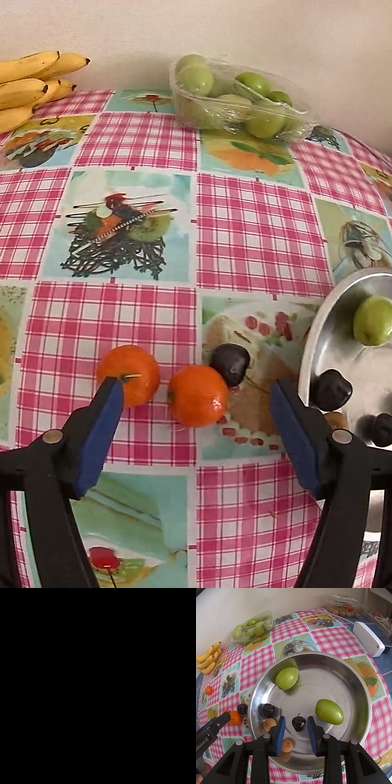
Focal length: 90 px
Out of the steel dish at (351, 669) and the surface at (272, 753), which is closer in?
[a] the steel dish at (351, 669)
[b] the surface at (272, 753)
Answer: b
Out of the surface at (301, 647) and the surface at (222, 658), which is closer in?
[a] the surface at (222, 658)
[b] the surface at (301, 647)
Answer: b
Out of the surface at (271, 735) and the dark cherry at (298, 724), which is closer in?
[a] the surface at (271, 735)
[b] the dark cherry at (298, 724)
Answer: a
Out of the surface at (347, 727) and the surface at (304, 662), which is closer in?
[a] the surface at (347, 727)
[b] the surface at (304, 662)
Answer: a
How far off is the surface at (268, 710) from whoever took this picture?
[a] 169 millimetres
[b] 286 millimetres
Answer: a
Find the real distance, not the image one, between the surface at (272, 753) and the surface at (271, 735).
[a] 98 millimetres
[b] 20 millimetres
[c] 58 millimetres
[d] 34 millimetres
Answer: b
